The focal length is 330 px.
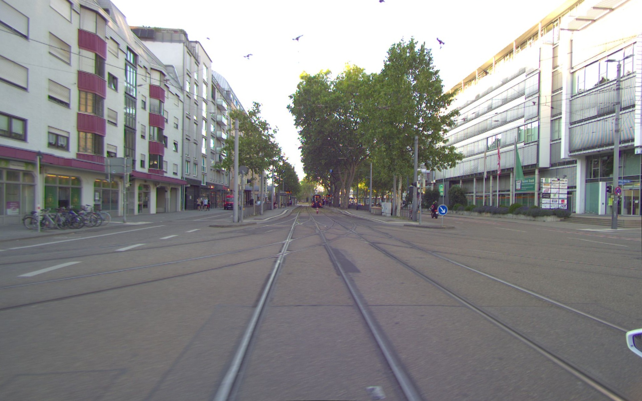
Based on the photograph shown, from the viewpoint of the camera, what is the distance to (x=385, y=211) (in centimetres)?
3560

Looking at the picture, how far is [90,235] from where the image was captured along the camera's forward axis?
13.4 metres

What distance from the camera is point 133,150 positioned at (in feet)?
101

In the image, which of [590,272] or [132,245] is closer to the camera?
[590,272]

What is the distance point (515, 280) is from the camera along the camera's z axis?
6829 mm

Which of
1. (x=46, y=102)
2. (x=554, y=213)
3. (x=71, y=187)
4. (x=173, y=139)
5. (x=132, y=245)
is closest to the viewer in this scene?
(x=132, y=245)

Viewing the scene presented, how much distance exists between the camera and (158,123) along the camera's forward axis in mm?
34160

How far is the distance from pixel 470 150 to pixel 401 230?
51.6 m

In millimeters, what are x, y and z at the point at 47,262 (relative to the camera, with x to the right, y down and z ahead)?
(-6380, 1322, 7625)

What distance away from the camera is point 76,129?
22.8 metres

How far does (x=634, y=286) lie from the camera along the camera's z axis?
6.40 metres

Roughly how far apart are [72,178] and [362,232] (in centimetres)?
2040

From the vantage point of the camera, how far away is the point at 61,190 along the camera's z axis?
2219 centimetres

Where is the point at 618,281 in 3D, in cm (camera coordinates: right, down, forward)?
(611, 157, 683)

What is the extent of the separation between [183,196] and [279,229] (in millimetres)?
29968

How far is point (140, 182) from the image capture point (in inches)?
1280

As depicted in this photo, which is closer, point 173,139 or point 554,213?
point 554,213

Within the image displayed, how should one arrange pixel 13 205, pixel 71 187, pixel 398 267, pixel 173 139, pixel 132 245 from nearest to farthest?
pixel 398 267 → pixel 132 245 → pixel 13 205 → pixel 71 187 → pixel 173 139

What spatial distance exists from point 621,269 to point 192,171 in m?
47.5

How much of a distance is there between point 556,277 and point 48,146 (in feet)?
85.7

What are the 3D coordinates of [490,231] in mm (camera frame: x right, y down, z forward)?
(9317, 1540, 18378)

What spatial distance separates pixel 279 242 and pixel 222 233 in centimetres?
380

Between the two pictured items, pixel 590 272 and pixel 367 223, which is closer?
pixel 590 272
